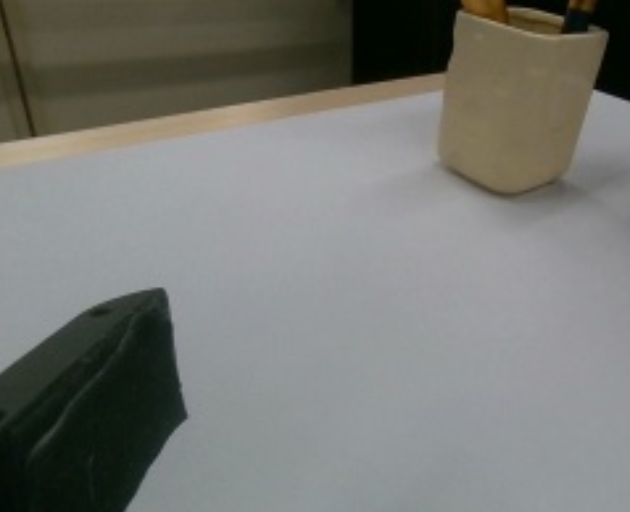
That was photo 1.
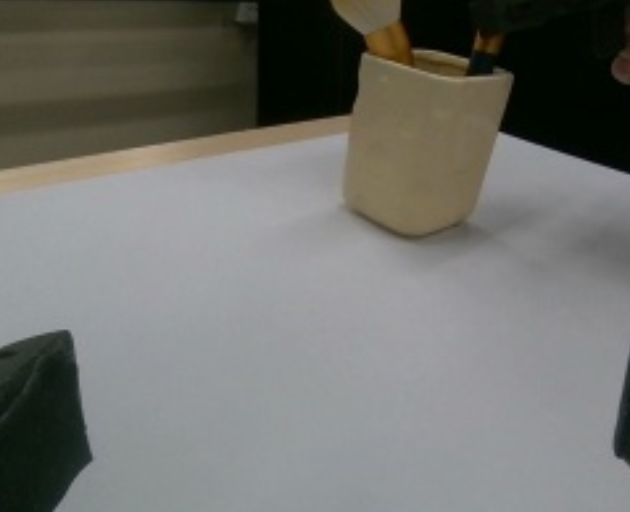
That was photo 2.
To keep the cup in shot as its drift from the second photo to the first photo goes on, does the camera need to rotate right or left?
right
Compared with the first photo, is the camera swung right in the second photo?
yes
